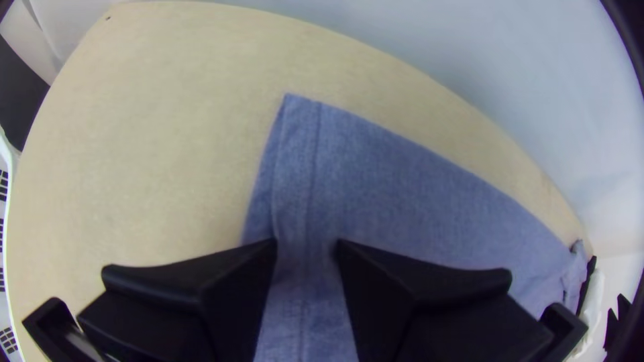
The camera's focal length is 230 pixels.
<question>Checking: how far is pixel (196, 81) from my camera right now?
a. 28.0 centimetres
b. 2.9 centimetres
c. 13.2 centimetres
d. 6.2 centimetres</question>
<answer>c</answer>
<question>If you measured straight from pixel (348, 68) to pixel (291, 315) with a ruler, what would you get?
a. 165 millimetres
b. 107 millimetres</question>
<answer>a</answer>
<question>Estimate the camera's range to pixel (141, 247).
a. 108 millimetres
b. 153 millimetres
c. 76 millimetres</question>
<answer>a</answer>
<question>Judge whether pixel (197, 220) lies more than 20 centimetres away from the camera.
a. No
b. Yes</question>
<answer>a</answer>
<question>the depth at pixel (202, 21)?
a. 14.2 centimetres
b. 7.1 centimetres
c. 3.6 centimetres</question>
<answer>a</answer>
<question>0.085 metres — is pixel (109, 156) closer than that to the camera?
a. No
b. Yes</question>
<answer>a</answer>
